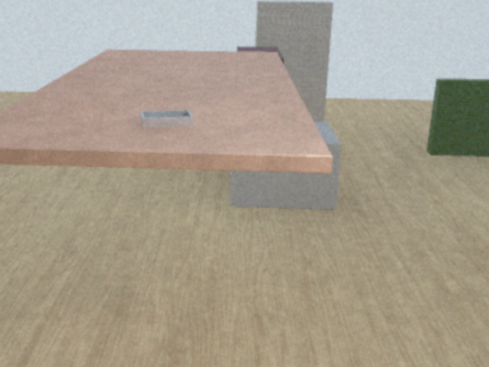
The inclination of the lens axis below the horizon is 21 degrees.
